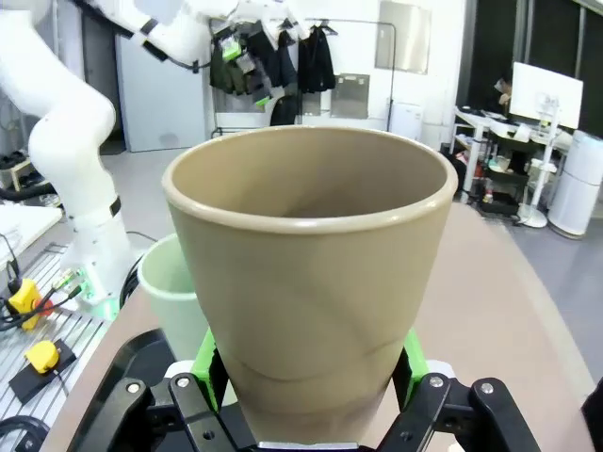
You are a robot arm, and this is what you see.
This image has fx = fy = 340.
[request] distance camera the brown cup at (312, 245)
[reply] About 0.06 m
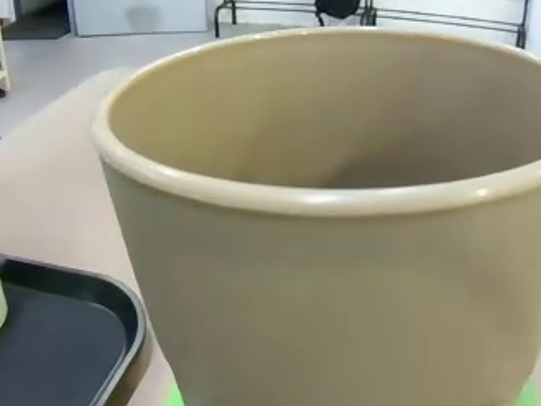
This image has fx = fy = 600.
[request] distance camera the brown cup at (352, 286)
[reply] About 0.06 m
